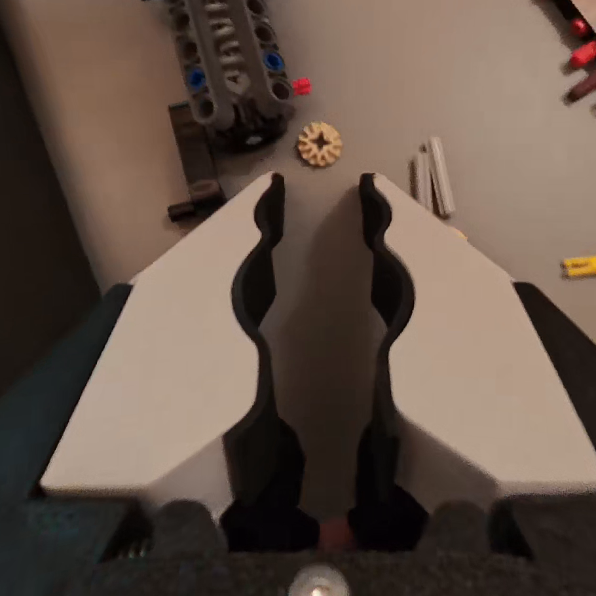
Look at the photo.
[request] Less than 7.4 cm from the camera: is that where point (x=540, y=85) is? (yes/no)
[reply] no
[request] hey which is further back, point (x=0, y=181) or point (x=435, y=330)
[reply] point (x=0, y=181)
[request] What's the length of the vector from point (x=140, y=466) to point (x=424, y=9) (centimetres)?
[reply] around 15.0 cm
